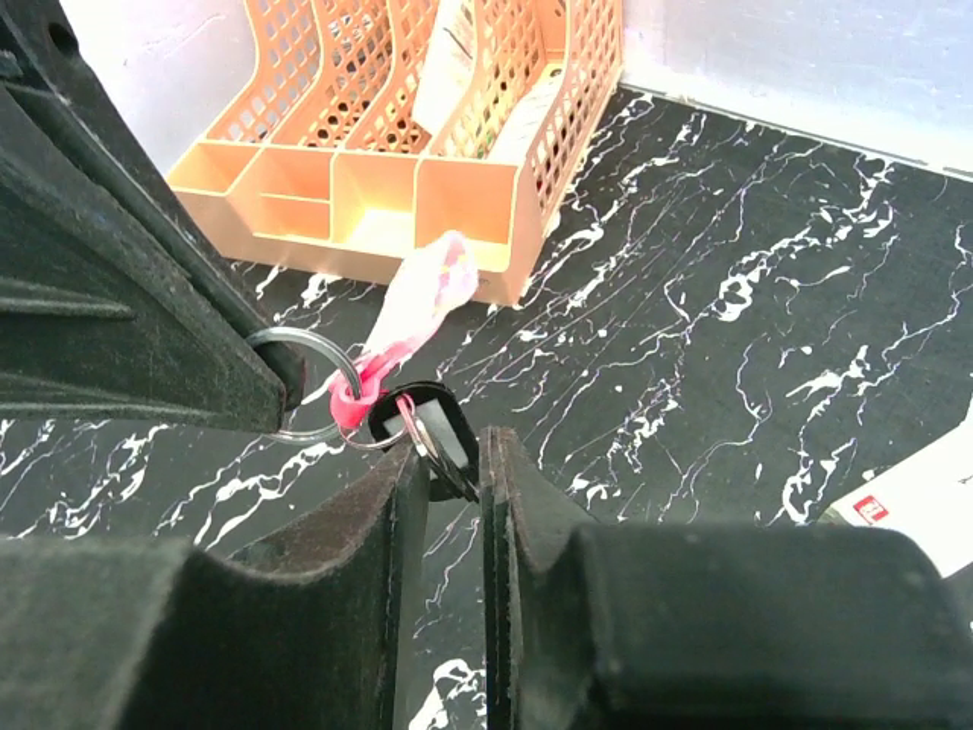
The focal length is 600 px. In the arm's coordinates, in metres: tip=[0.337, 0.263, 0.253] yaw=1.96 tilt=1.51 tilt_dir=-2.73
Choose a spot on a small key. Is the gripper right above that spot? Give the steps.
Small key: at (441, 417)
Going straight down, the gripper lands at: (455, 438)
Error right in the image ≈ -0.001 m
Error up in the image ≈ 0.001 m
Image right, in the arm's axes = (cos(yaw), sin(yaw)) = (cos(1.96), sin(1.96)) = (-0.379, 0.925)
Image up, in the arm's axes = (-sin(yaw), cos(yaw)) = (-0.925, -0.379)
Move = error right × image right + error up × image up = -0.001 × (-0.379, 0.925) + 0.001 × (-0.925, -0.379) = (-0.001, -0.001) m
New position = tip + move = (0.337, 0.263) + (-0.001, -0.001) = (0.336, 0.262) m
Distance to move = √((-0.001)² + (-0.001)²) = 0.001 m
Lined up (within 0.02 m)? 0.001 < 0.02, so yes
